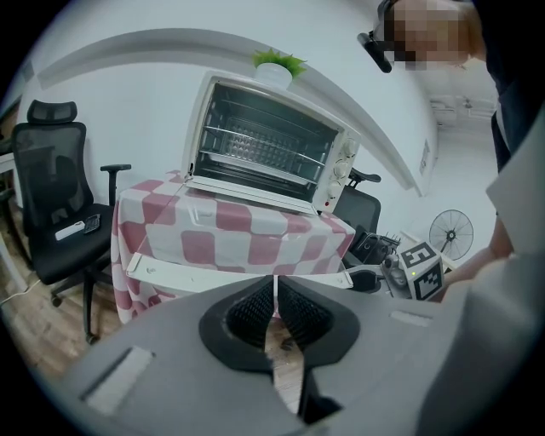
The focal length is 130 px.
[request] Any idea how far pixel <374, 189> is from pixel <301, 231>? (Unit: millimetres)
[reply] 1421 mm
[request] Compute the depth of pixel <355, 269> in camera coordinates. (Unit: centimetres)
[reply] 23.0 cm
